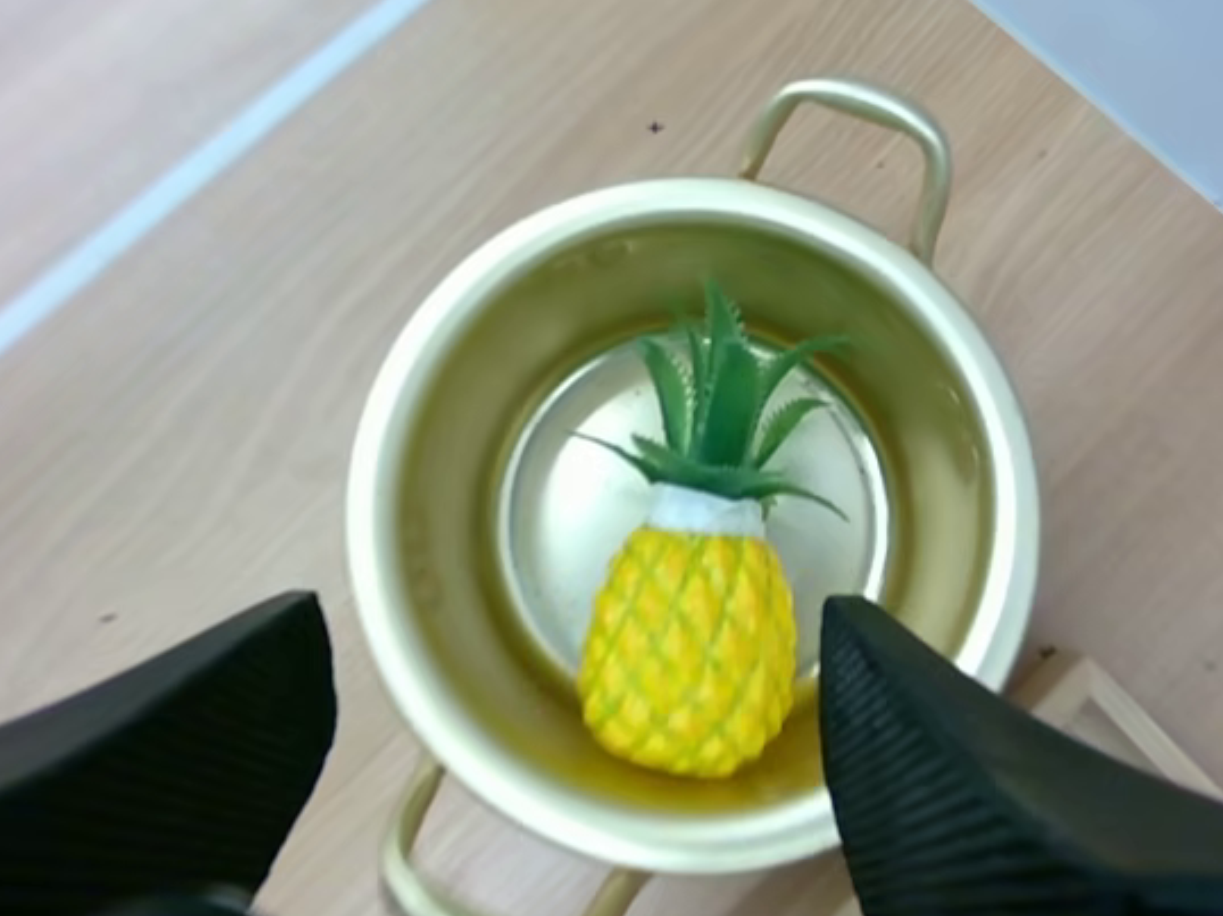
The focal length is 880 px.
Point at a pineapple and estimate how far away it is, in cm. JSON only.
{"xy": [685, 680], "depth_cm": 21.3}
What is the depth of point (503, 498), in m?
0.27
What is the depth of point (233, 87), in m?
0.32
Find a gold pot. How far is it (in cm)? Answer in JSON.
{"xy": [489, 517], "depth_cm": 26.8}
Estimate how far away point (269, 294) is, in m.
0.30
